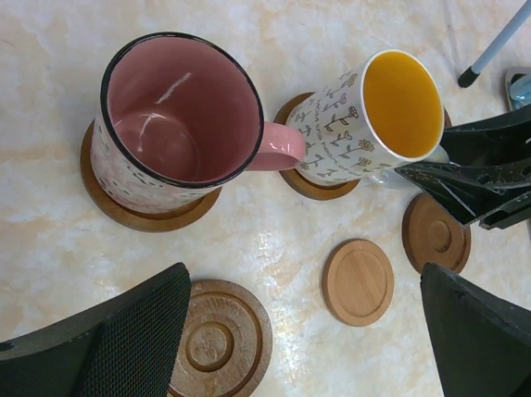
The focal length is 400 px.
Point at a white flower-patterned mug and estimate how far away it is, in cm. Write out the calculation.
Location: (368, 122)
Opposite edges: (355, 69), (376, 171)
Span in pixels = √((376 - 355)² + (171 - 69)²) = 104 px
Real span ≈ 7.8 cm
Distance = focal length · real span / span in pixels = 400 · 7.8 / 104 = 30.0 cm
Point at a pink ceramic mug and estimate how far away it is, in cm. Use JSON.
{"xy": [182, 130], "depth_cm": 32.1}
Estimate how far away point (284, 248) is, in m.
0.380
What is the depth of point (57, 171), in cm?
29.0
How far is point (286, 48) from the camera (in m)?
0.404
